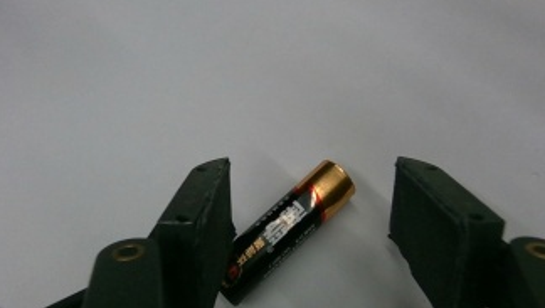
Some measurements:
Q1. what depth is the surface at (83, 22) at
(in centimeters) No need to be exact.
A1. Roughly 17 cm from the viewpoint.

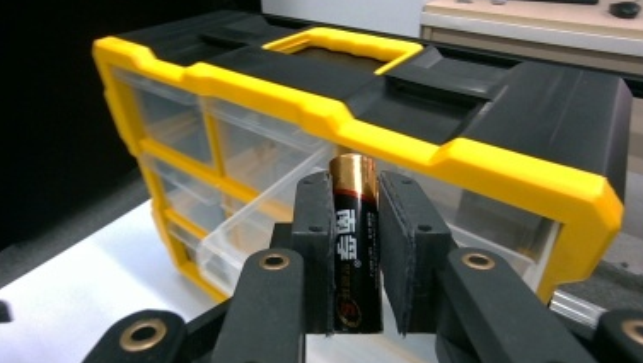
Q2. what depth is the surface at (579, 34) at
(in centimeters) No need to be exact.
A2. Roughly 106 cm from the viewpoint.

